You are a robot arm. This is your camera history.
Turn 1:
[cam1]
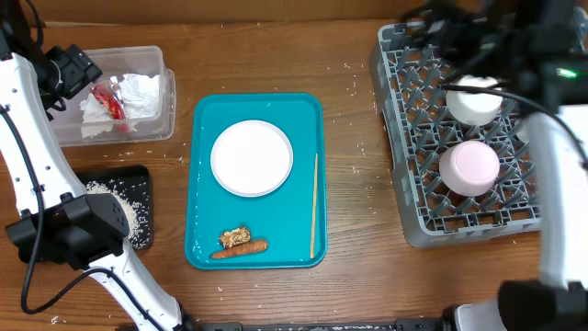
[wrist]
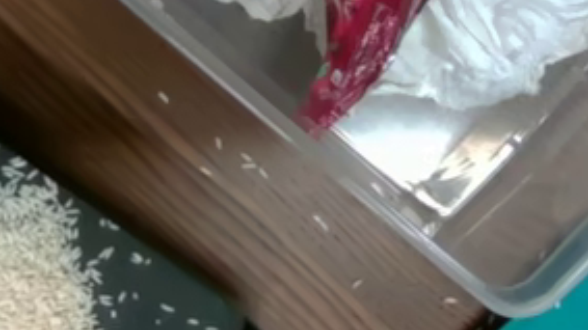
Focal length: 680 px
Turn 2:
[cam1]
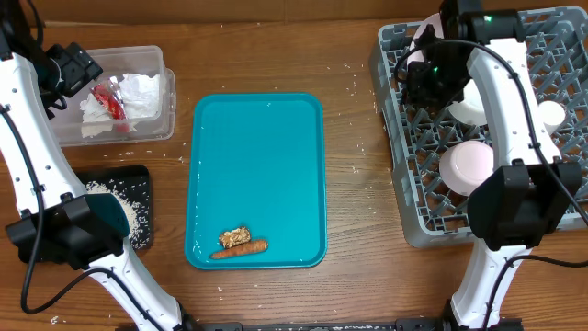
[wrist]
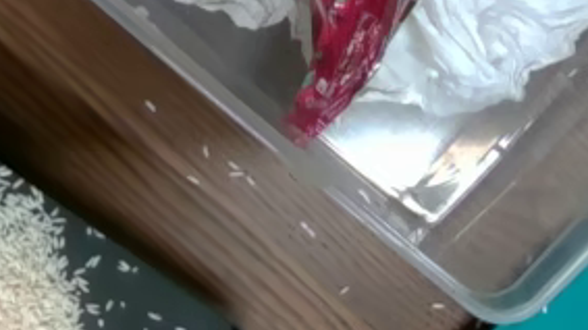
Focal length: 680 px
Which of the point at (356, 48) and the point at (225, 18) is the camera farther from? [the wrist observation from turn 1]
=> The point at (225, 18) is the more distant one.
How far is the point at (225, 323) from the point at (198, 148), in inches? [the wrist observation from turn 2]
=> That's roughly 3.5 in.
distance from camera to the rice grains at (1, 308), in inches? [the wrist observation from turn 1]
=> 13.1 in or so.
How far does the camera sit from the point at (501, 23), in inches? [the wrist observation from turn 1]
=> Maybe 11.8 in.
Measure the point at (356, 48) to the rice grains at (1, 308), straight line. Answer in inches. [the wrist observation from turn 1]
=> Around 8.5 in.
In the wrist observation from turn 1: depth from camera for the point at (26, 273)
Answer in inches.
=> The camera is 13.0 in from the point at (26, 273).
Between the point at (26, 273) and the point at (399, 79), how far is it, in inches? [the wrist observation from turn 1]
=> Best guess: 8.0 in.
